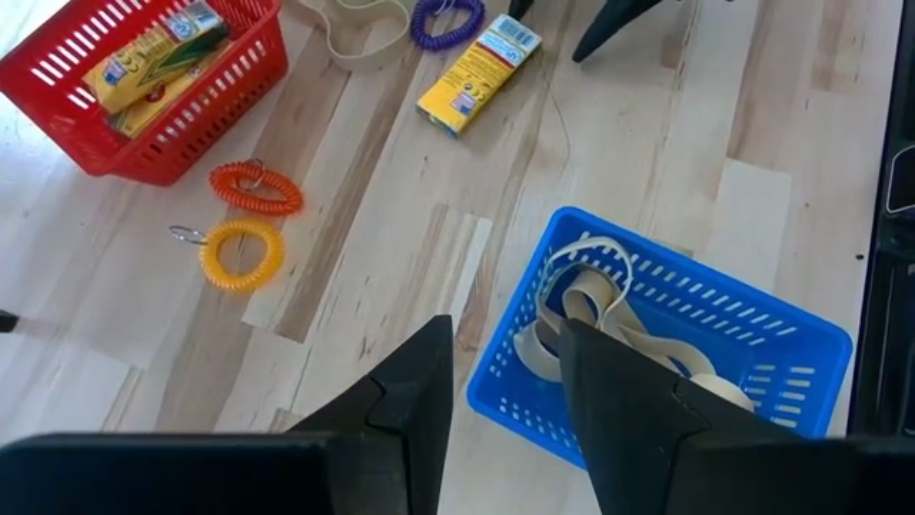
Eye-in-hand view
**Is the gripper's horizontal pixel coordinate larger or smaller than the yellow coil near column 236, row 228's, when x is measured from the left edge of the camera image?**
larger

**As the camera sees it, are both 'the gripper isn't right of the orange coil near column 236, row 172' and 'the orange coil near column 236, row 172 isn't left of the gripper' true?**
no

